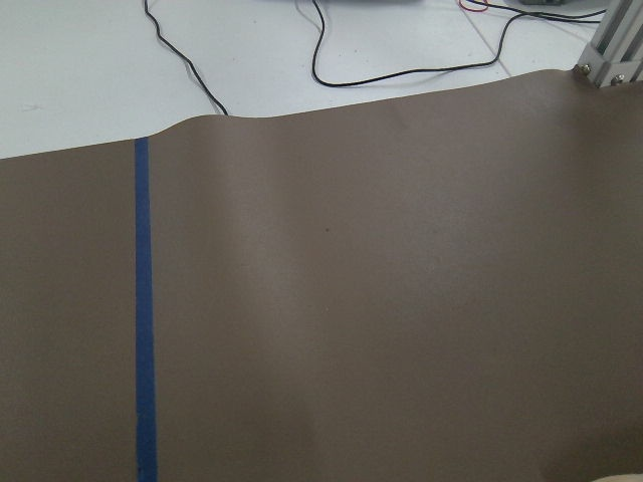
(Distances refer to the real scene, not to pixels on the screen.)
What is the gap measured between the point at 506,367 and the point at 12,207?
0.335 meters

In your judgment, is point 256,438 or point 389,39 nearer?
point 256,438

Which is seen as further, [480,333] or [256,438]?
[480,333]

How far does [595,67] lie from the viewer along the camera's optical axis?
37.9 centimetres

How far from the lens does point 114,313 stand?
27.7 cm

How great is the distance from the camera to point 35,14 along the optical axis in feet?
2.117

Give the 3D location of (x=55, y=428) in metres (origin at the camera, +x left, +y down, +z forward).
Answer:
(0.138, 0.095, 0.240)

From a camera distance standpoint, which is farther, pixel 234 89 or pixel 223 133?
pixel 234 89

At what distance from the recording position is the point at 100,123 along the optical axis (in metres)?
0.520

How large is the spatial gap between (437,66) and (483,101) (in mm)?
225

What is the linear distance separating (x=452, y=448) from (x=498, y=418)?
0.030 m

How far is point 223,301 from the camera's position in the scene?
0.921ft

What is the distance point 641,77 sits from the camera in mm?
385

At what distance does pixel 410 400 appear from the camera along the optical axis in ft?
0.815

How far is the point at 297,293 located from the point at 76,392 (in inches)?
5.17

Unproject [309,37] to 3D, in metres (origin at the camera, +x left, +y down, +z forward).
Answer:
(0.016, -0.272, 0.616)

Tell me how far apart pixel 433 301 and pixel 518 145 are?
0.510 feet

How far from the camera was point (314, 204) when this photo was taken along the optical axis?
0.323m

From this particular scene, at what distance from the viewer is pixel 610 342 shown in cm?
26.6

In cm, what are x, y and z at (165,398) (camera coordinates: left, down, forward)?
(8.3, 8.2, 24.9)

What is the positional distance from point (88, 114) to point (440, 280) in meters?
0.446

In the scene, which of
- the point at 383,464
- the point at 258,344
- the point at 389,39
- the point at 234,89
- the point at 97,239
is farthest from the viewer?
the point at 389,39

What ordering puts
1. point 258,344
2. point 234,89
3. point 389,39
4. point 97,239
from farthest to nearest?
1. point 389,39
2. point 234,89
3. point 97,239
4. point 258,344
